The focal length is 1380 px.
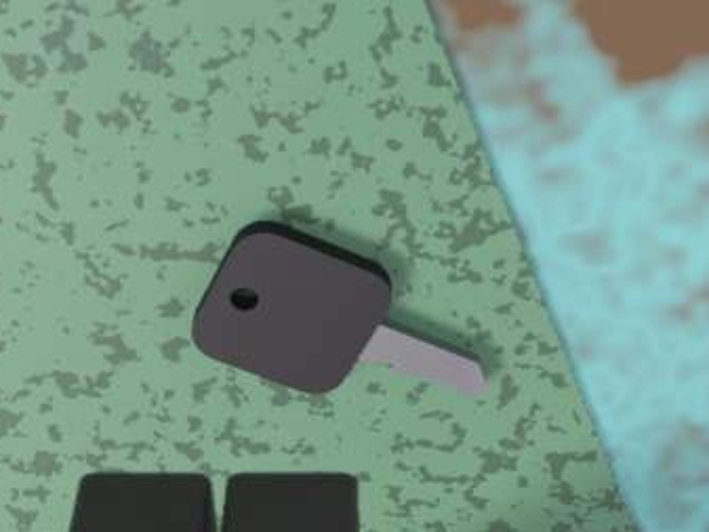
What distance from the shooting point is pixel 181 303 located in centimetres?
19.4

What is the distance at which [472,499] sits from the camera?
0.711ft

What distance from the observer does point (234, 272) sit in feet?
0.615

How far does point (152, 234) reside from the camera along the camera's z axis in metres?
0.188

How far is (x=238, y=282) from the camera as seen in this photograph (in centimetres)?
18.8

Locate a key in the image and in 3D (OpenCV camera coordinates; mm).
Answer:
(314,316), at (-6, 7, 192)

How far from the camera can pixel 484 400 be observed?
8.07 inches
